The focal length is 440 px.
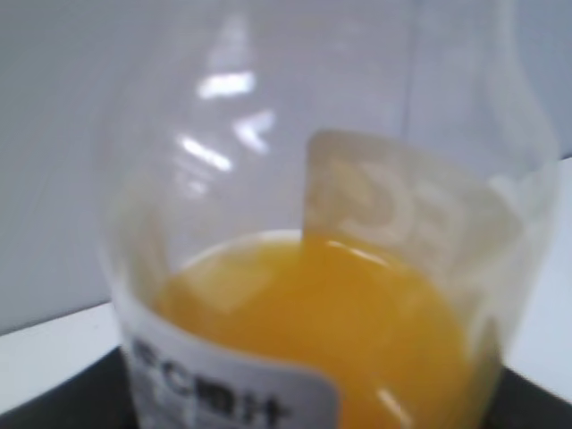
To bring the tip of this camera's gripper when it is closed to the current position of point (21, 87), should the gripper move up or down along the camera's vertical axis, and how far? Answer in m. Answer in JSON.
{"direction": "up", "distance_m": 0.092}

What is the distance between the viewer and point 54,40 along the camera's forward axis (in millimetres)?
228

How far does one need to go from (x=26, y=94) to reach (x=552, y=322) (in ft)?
1.09

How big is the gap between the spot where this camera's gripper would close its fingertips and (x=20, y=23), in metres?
0.20

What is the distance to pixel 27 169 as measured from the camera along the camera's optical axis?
0.826ft

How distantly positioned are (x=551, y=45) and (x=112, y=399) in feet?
1.43

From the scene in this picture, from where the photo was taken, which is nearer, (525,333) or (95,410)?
(95,410)

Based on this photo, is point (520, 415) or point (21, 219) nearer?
point (520, 415)

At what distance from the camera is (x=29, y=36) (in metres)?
0.22

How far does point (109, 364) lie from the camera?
0.263 ft

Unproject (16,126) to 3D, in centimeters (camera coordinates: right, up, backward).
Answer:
(-14.7, 4.1, -23.9)

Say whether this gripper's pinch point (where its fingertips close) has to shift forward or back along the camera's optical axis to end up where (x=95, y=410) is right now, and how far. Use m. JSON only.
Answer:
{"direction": "back", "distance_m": 0.056}

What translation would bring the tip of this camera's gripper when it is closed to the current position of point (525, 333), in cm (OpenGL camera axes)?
(14.1, -4.7, -14.7)

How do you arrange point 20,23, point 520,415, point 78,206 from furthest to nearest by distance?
point 78,206 → point 20,23 → point 520,415

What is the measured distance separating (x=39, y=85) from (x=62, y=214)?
0.263 feet

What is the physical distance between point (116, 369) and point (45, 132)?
212mm

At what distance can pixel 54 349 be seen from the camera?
0.860 ft

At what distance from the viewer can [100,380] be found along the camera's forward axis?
2.92 inches

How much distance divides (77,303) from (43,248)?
4.8 centimetres

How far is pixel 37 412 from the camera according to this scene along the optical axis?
2.50 inches

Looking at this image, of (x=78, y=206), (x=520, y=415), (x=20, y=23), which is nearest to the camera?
(x=520, y=415)

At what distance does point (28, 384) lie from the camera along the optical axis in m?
0.24

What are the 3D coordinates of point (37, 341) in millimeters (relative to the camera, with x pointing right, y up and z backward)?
(-152, -85, -268)

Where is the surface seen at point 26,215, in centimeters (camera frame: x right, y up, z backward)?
(-15.5, -0.8, -26.2)

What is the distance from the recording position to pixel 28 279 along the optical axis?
27.7 centimetres

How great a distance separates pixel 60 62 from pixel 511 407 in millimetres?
252

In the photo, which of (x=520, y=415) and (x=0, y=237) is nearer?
(x=520, y=415)
